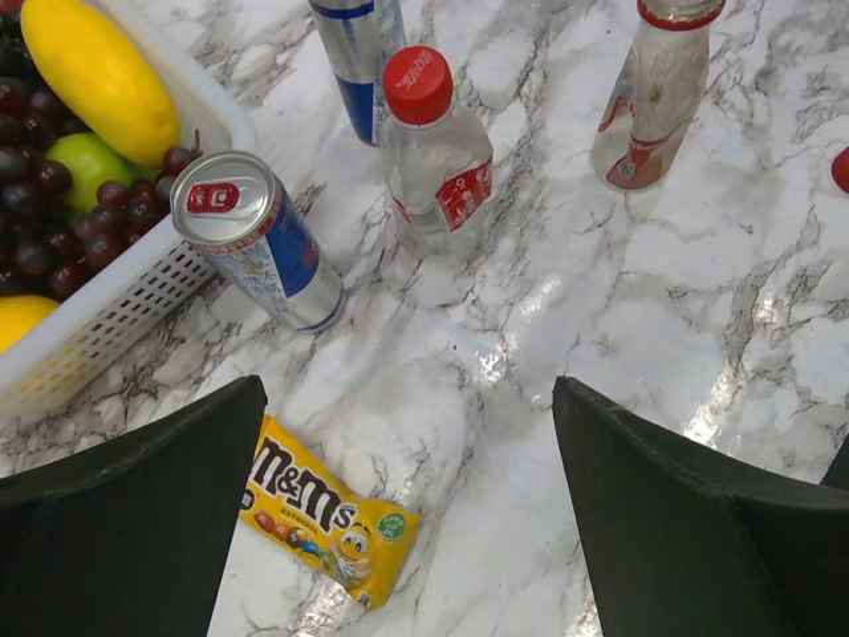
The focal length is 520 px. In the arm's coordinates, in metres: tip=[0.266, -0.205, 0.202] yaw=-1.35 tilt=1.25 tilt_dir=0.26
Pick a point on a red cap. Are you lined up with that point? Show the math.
Red cap: at (417, 73)
Going straight down, the gripper lands at: (451, 464)
Gap right in the image ≈ -0.001 m
Gap up in the image ≈ 0.143 m
Image right, in the arm's axes = (cos(yaw), sin(yaw)) = (cos(-1.35), sin(-1.35)) = (0.219, -0.976)
Image up, in the arm's axes = (-sin(yaw), cos(yaw)) = (0.976, 0.219)
Move = gap right × image right + gap up × image up = -0.001 × (0.219, -0.976) + 0.143 × (0.976, 0.219) = (0.139, 0.032) m
New position = tip + move = (0.266, -0.205) + (0.139, 0.032) = (0.405, -0.173) m
Length of the move = √(0.139² + 0.032²) = 0.143 m
Lined up (within 0.02 m)? 0.143 ≥ 0.02, so no
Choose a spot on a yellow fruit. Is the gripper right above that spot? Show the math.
Yellow fruit: at (89, 63)
Going straight down, the gripper lands at: (451, 464)
Gap right in the image ≈ -0.208 m
Gap up in the image ≈ 0.225 m
Image right, in the arm's axes = (cos(yaw), sin(yaw)) = (cos(-1.35), sin(-1.35)) = (0.219, -0.976)
Image up, in the arm's axes = (-sin(yaw), cos(yaw)) = (0.976, 0.219)
Move = gap right × image right + gap up × image up = -0.208 × (0.219, -0.976) + 0.225 × (0.976, 0.219) = (0.174, 0.252) m
New position = tip + move = (0.266, -0.205) + (0.174, 0.252) = (0.440, 0.047) m
Length of the move = √(0.174² + 0.252²) = 0.306 m
Lined up (within 0.02 m)? 0.306 ≥ 0.02, so no
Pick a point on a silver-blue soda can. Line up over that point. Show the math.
Silver-blue soda can: at (361, 32)
Going straight down, the gripper lands at: (451, 464)
Gap right in the image ≈ -0.041 m
Gap up in the image ≈ 0.230 m
Image right, in the arm's axes = (cos(yaw), sin(yaw)) = (cos(-1.35), sin(-1.35)) = (0.219, -0.976)
Image up, in the arm's axes = (-sin(yaw), cos(yaw)) = (0.976, 0.219)
Move = gap right × image right + gap up × image up = -0.041 × (0.219, -0.976) + 0.230 × (0.976, 0.219) = (0.216, 0.090) m
New position = tip + move = (0.266, -0.205) + (0.216, 0.090) = (0.482, -0.115) m
Length of the move = √(0.216² + 0.090²) = 0.234 m
Lined up before the move (within 0.02 m)? 0.234 ≥ 0.02, so no
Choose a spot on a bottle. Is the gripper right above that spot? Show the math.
Bottle: at (653, 105)
Going straight down, the gripper lands at: (451, 464)
Gap right in the image ≈ 0.122 m
Gap up in the image ≈ 0.183 m
Image right, in the arm's axes = (cos(yaw), sin(yaw)) = (cos(-1.35), sin(-1.35)) = (0.219, -0.976)
Image up, in the arm's axes = (-sin(yaw), cos(yaw)) = (0.976, 0.219)
Move = gap right × image right + gap up × image up = 0.122 × (0.219, -0.976) + 0.183 × (0.976, 0.219) = (0.205, -0.079) m
New position = tip + move = (0.266, -0.205) + (0.205, -0.079) = (0.471, -0.284) m
Length of the move = √(0.205² + (-0.079)²) = 0.220 m
Lined up (within 0.02 m)? 0.220 ≥ 0.02, so no
